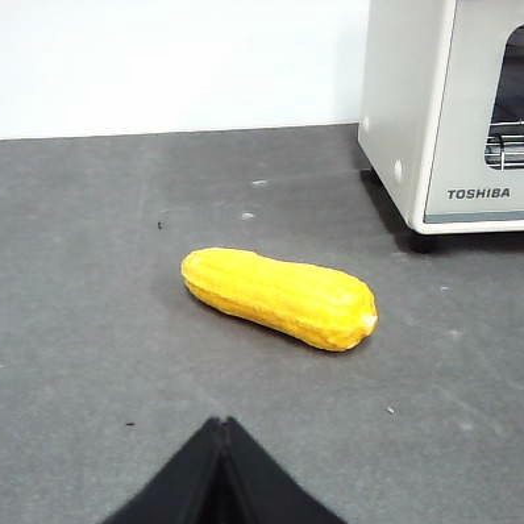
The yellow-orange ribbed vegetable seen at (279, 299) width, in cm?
The yellow-orange ribbed vegetable seen at (279, 299) is approximately 4.0 centimeters in width.
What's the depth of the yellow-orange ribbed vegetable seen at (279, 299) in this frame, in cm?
The yellow-orange ribbed vegetable seen at (279, 299) sits 34.3 centimeters from the camera.
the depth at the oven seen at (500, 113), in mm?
The oven seen at (500, 113) has a depth from the camera of 375 millimeters.
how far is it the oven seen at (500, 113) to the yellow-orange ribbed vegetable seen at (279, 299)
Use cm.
The Euclidean distance from the oven seen at (500, 113) to the yellow-orange ribbed vegetable seen at (279, 299) measures 18.6 centimeters.
